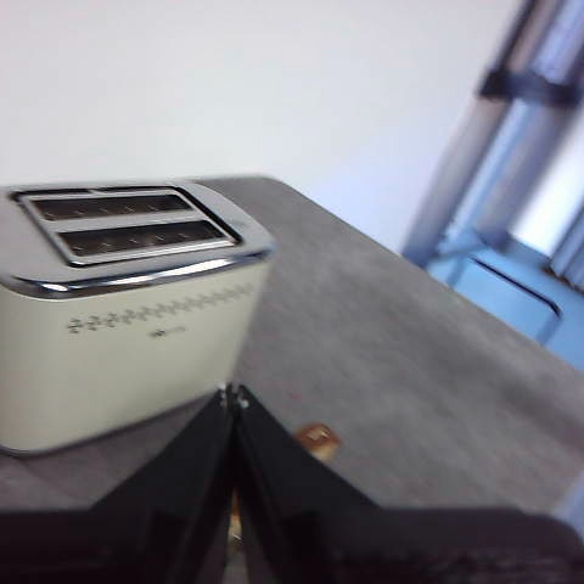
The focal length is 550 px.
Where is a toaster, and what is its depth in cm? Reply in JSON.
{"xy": [102, 341], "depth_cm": 40.0}
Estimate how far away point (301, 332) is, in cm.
71.2
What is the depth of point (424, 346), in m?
0.763
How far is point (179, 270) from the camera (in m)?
0.411
